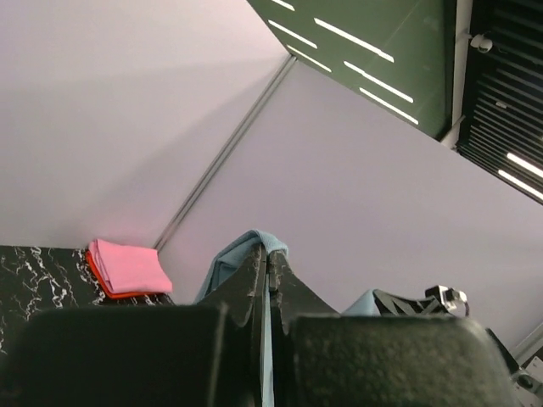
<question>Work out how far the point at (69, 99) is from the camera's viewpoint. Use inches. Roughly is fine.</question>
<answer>30 inches</answer>
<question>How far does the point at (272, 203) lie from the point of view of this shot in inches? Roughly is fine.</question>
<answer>45 inches</answer>
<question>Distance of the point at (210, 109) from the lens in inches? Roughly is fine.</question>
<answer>42 inches</answer>
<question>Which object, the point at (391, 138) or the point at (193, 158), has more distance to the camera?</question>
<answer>the point at (193, 158)</answer>
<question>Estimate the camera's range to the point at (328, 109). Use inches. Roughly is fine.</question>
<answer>43 inches</answer>
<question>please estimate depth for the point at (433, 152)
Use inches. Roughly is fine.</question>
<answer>37 inches</answer>
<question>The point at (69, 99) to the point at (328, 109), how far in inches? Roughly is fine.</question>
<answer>29 inches</answer>
